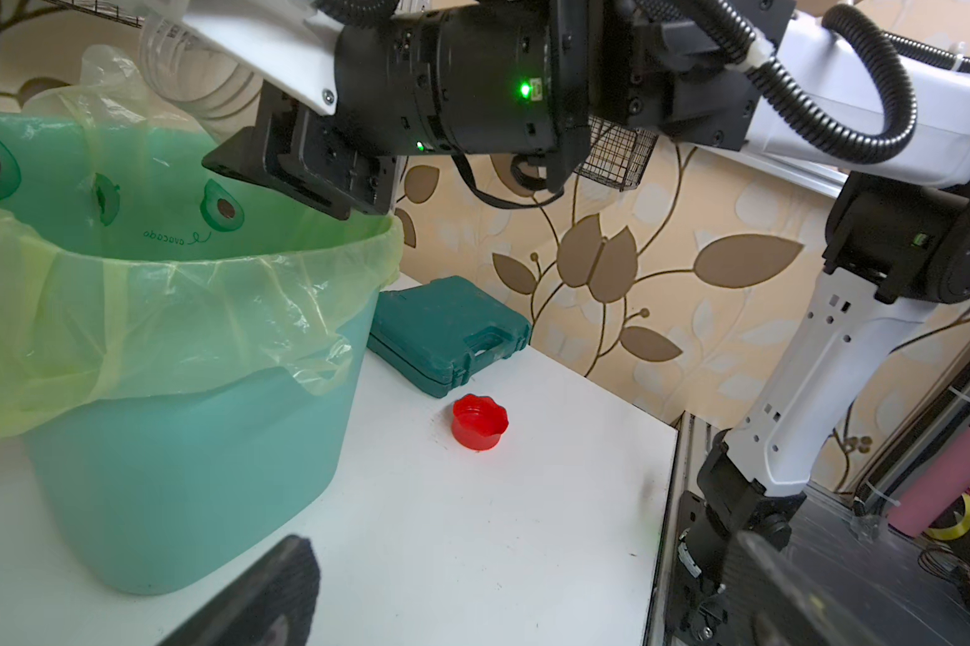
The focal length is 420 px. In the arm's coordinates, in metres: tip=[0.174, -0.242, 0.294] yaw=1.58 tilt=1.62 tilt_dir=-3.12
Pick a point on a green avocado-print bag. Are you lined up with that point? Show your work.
Green avocado-print bag: pixel (118, 308)
Spot straight below the gripper: below the image
Gap right in the image ≈ -0.171 m
Gap up in the image ≈ 0.101 m
Image right, in the arm's axes = (cos(yaw), sin(yaw)) = (cos(1.58), sin(1.58)) = (-0.009, 1.000)
Image up, in the arm's axes = (-sin(yaw), cos(yaw)) = (-1.000, -0.009)
Move = gap right * image right + gap up * image up = -0.171 * (-0.009, 1.000) + 0.101 * (-1.000, -0.009) = (-0.099, -0.172) m
Target = tip + move = (0.174, -0.242) + (-0.099, -0.172) = (0.075, -0.414) m
Distance to move = sqrt((-0.099)^2 + (-0.172)^2) = 0.198 m
Lined up (within 0.02 m)? 0.198 >= 0.02, so no
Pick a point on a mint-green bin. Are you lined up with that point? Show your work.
Mint-green bin: pixel (182, 464)
Spot straight below the gripper: below the image
Gap right in the image ≈ -0.164 m
Gap up in the image ≈ 0.126 m
Image right, in the arm's axes = (cos(yaw), sin(yaw)) = (cos(1.58), sin(1.58)) = (-0.009, 1.000)
Image up, in the arm's axes = (-sin(yaw), cos(yaw)) = (-1.000, -0.009)
Move = gap right * image right + gap up * image up = -0.164 * (-0.009, 1.000) + 0.126 * (-1.000, -0.009) = (-0.125, -0.165) m
Target = tip + move = (0.174, -0.242) + (-0.125, -0.165) = (0.049, -0.407) m
Distance to move = sqrt((-0.125)^2 + (-0.165)^2) = 0.207 m
Lined up (within 0.02 m)? 0.207 >= 0.02, so no
